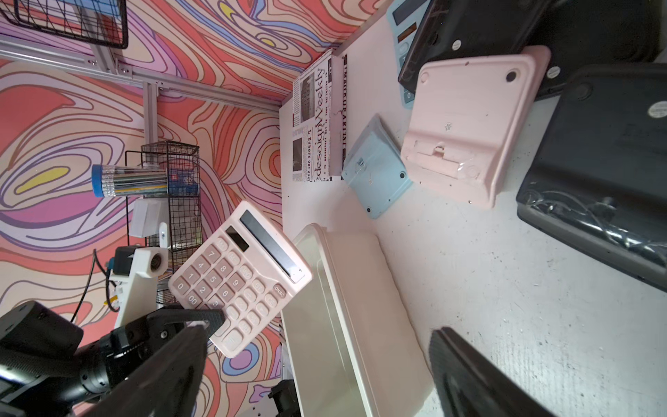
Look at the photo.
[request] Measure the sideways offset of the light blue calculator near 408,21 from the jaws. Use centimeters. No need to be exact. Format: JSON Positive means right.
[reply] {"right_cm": 13}
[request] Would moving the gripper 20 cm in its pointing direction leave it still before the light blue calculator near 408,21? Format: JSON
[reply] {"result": true}
